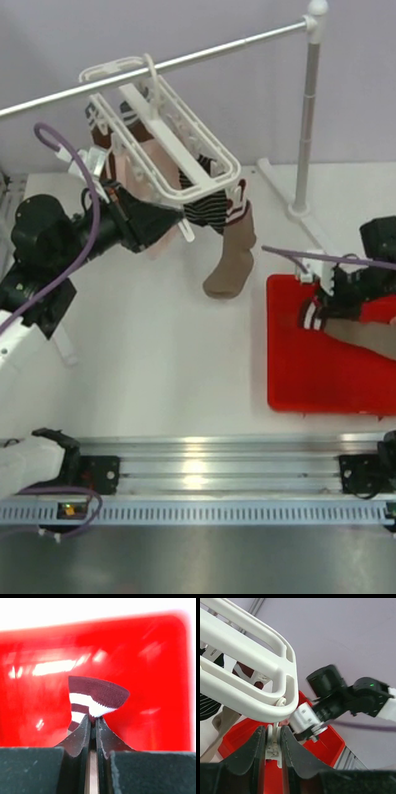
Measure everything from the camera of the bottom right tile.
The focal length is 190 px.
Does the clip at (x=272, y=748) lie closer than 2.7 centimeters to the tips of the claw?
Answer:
Yes
